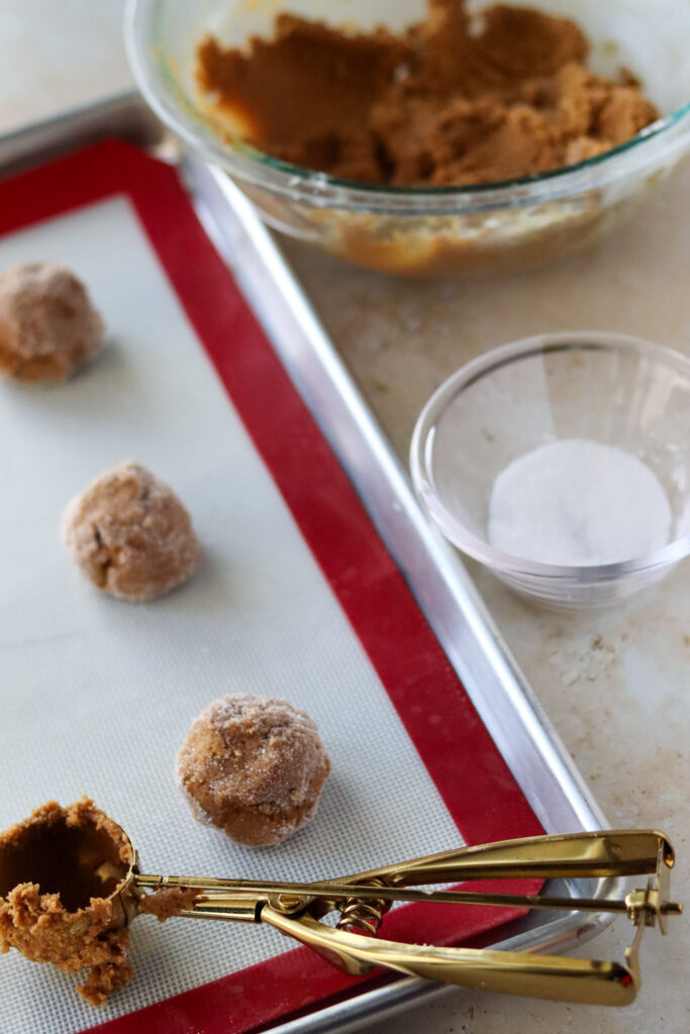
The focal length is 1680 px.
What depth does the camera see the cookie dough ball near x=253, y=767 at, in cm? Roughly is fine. 44
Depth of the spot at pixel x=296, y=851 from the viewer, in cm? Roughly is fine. 45
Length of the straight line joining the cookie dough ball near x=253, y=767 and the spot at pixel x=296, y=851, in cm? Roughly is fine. 3
